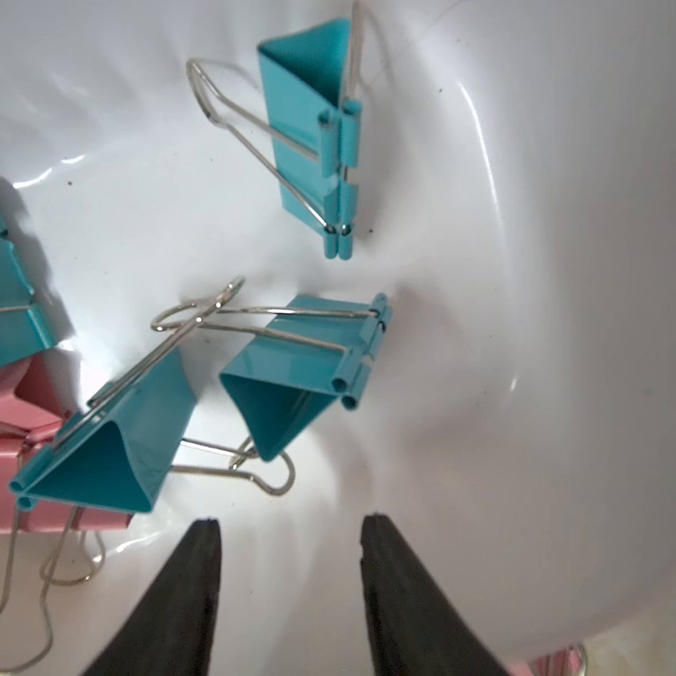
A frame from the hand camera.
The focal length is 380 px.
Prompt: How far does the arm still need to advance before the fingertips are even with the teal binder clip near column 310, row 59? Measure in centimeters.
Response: 3.4 cm

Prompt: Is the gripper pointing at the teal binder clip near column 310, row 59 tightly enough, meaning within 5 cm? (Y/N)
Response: N

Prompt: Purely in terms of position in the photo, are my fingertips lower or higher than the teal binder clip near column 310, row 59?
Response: lower

